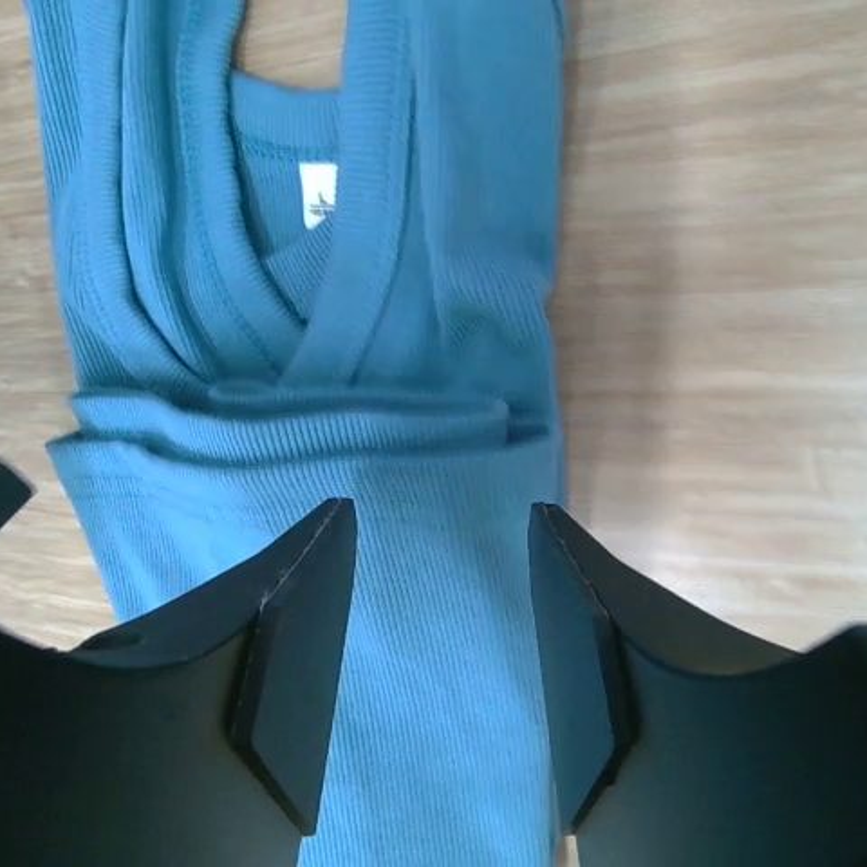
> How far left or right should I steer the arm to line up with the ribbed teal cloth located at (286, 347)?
It's 1.6in left.
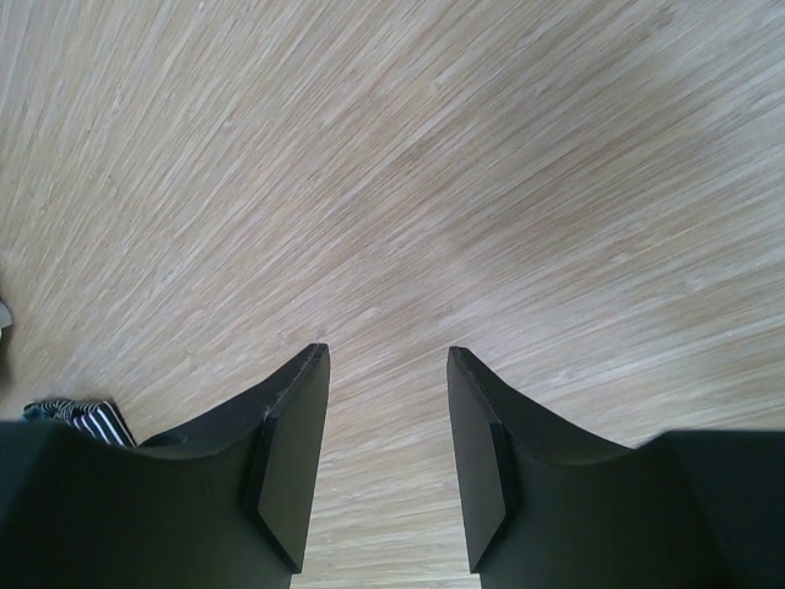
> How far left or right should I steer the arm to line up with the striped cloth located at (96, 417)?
It's 11.3in left.
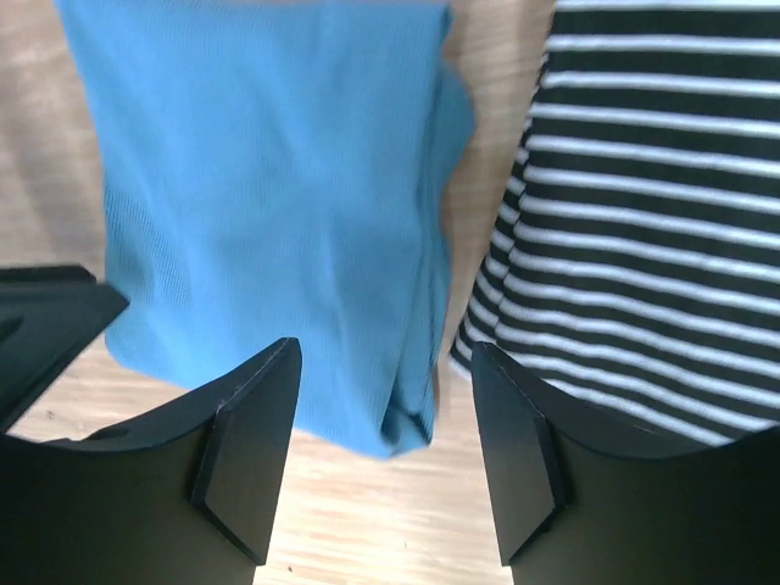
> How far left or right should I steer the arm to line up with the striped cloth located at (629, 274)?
It's 3.0in right.
